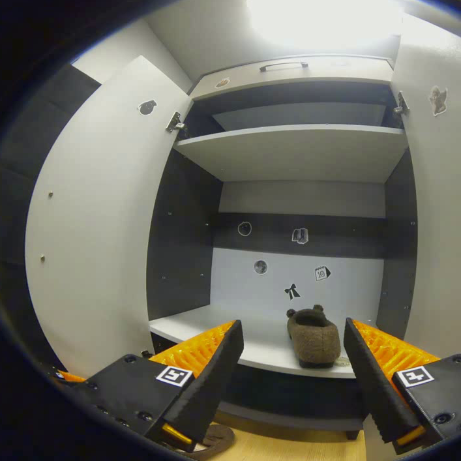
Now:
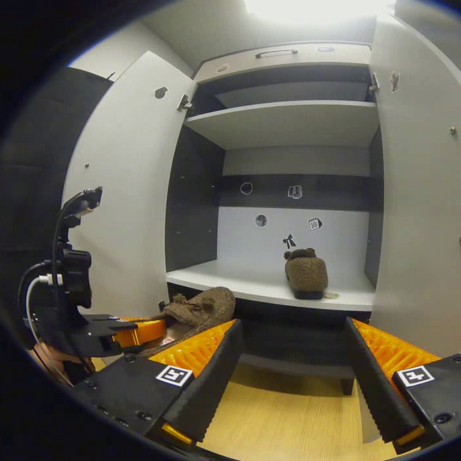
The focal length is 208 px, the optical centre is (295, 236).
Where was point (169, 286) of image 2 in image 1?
[153, 337]
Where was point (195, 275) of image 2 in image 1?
[183, 327]
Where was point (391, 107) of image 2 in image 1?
[427, 134]
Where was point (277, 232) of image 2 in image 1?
[278, 280]
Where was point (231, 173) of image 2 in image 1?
[228, 209]
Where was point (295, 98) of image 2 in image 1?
[303, 124]
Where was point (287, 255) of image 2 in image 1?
[291, 313]
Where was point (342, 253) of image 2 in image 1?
[352, 307]
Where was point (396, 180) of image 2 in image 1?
[438, 233]
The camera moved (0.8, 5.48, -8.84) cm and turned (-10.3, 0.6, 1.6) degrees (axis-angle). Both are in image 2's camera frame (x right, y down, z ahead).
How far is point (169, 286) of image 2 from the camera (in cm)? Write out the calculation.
Match in image 1: (153, 337)
Lens distortion: too large to triangulate
Estimated depth ≈ 44.3 cm
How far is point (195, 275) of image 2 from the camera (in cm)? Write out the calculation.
Match in image 1: (183, 327)
Lens distortion: too large to triangulate
Estimated depth ≈ 49.0 cm
